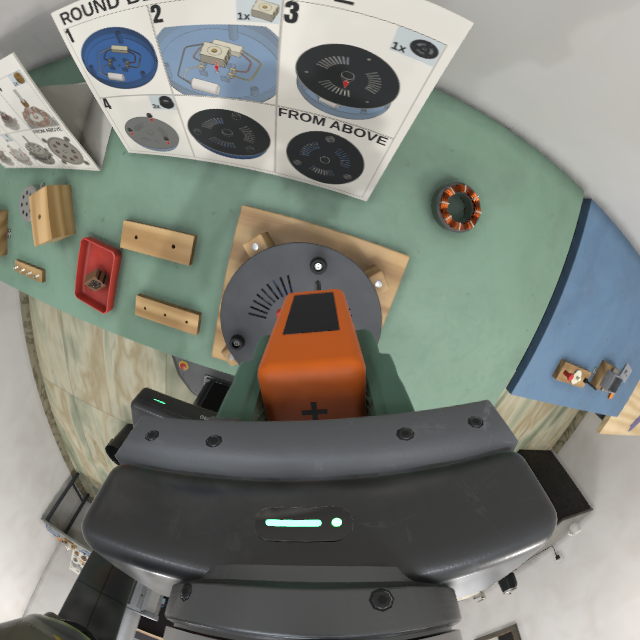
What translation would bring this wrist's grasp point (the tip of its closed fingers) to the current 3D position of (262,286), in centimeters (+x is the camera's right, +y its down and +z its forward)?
(-7.4, -6.0, 20.3)

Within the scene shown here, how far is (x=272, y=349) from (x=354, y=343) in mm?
34

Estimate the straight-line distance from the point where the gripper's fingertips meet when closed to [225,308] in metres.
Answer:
0.252

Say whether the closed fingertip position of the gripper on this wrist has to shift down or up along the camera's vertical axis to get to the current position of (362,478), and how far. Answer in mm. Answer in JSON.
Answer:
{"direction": "down", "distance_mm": 19}

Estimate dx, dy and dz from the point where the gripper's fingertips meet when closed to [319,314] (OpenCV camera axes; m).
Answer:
(0.002, -0.019, -0.015)

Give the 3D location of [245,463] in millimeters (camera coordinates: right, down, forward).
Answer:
(-18, 35, 61)

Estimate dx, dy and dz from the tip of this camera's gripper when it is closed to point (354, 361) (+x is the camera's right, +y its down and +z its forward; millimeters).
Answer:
(15, -1, -61)

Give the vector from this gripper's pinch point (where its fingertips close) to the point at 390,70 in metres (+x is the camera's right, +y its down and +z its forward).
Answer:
(0.063, -0.233, 0.010)

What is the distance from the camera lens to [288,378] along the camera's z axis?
0.333ft

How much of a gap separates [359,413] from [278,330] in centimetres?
5.4

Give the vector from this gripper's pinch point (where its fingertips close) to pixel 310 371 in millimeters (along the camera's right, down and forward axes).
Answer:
(-1, 3, -62)

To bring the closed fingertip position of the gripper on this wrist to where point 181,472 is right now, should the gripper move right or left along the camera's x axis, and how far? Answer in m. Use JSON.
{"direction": "left", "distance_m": 0.033}

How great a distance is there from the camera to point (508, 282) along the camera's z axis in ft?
1.450

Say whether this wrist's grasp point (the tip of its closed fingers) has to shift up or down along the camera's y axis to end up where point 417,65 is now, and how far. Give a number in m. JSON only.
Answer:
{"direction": "up", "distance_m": 0.230}

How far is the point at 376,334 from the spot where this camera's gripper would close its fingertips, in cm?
24.2

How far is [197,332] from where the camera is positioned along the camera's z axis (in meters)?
0.468

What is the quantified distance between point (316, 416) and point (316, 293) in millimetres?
97

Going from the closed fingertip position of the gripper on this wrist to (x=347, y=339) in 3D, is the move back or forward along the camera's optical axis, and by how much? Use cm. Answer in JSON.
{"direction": "back", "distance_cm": 4.6}

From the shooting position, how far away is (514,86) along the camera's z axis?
0.223 meters

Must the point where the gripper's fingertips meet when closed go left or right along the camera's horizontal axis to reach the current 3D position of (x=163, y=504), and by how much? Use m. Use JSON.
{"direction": "left", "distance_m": 0.033}
